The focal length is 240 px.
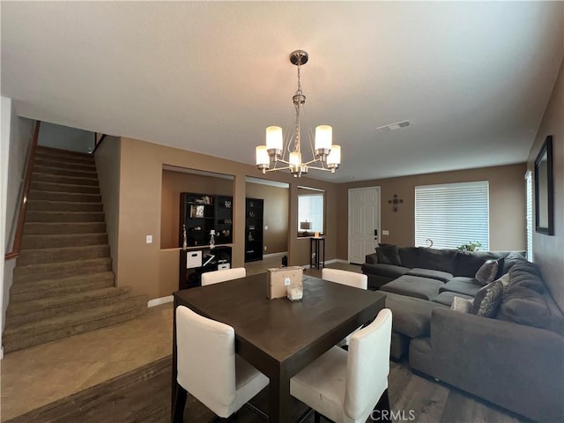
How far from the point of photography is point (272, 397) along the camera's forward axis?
3.30 feet

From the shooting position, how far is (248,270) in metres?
6.20

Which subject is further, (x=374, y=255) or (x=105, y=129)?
(x=374, y=255)

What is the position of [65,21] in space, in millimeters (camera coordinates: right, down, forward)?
(-1273, -1118, 1397)

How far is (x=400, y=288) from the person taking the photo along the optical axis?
3.33 m

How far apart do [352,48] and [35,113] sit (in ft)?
11.2

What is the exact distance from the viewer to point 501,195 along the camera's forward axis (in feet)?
16.1

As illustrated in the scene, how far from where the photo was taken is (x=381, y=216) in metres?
6.63

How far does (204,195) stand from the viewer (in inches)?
235

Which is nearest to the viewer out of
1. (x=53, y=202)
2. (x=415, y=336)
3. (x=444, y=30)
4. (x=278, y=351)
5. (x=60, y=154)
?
(x=278, y=351)

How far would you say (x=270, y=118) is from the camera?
2676 millimetres

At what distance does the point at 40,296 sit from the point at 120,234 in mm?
1076

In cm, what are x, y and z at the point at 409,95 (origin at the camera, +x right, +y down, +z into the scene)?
(116, -106, 217)

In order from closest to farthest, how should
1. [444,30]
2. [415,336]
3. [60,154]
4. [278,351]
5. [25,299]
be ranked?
[278,351], [444,30], [415,336], [25,299], [60,154]

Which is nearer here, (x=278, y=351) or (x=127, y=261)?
(x=278, y=351)

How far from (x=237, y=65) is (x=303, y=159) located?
274 cm

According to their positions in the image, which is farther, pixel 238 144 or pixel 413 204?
pixel 413 204

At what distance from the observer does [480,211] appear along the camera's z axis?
517 centimetres

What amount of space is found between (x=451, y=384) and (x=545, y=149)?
233cm

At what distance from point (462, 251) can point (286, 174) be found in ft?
12.7

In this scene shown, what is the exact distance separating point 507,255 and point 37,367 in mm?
6281

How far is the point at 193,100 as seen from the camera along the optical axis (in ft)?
7.63

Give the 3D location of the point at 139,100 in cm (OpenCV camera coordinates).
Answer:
(-141, -109, 235)
